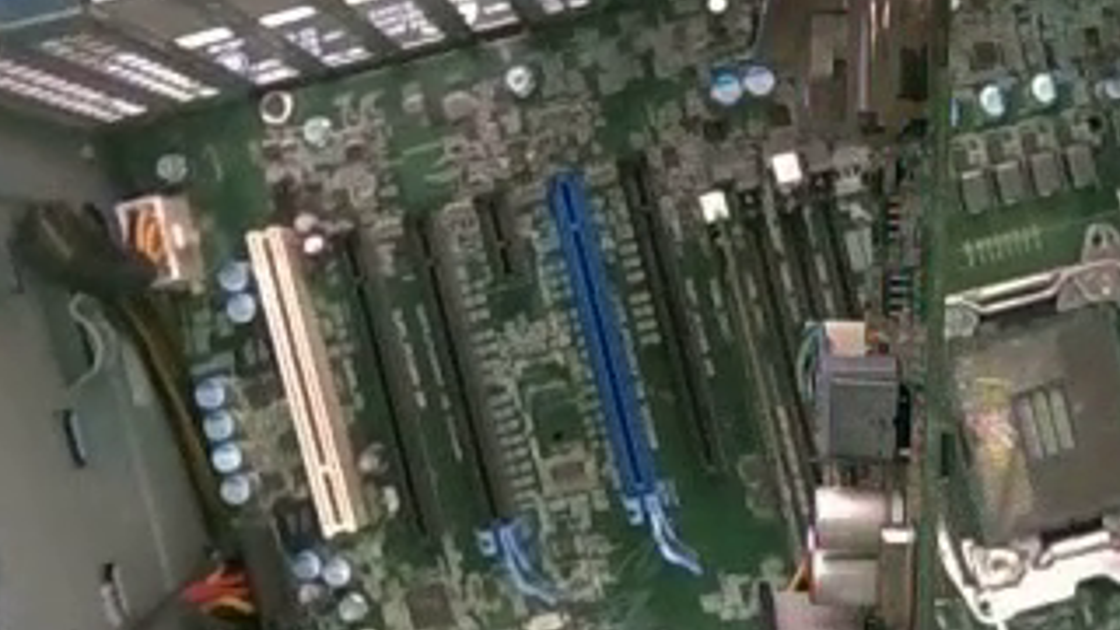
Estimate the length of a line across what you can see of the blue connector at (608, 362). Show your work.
Actual size ≈ 10.9 cm
Edges: (553, 180), (670, 562)
Size in the image = √((670 − 553)² + (562 − 180)²) = 400 px
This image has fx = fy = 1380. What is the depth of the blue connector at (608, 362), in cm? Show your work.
Distance from the camera = focal length × actual size ÷ size in the image = 1380 × 10.9 ÷ 400 = 37.6 cm
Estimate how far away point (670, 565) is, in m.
0.389
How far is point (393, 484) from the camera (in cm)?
38.5
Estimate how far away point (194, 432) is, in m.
0.383
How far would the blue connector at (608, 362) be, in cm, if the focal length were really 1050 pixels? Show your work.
Distance from the camera = focal length × actual size ÷ size in the image = 1050 × 10.9 ÷ 400 = 28.6 cm
